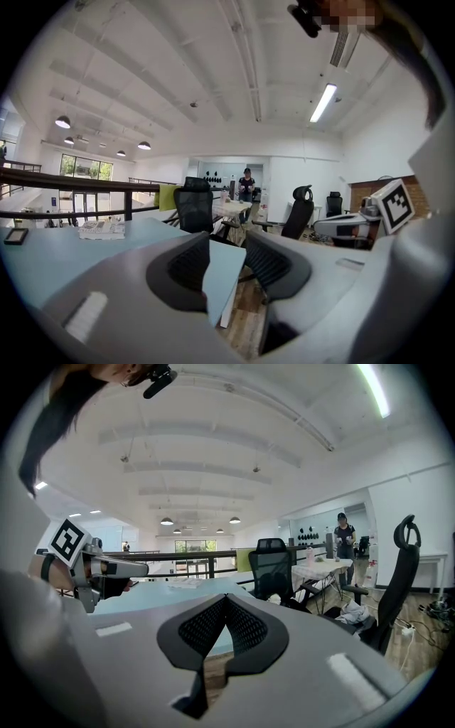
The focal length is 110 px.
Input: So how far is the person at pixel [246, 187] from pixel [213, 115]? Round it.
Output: approx. 2.9 meters
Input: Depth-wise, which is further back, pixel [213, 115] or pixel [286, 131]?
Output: pixel [213, 115]
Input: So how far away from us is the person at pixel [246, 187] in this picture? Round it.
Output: approx. 2.7 meters
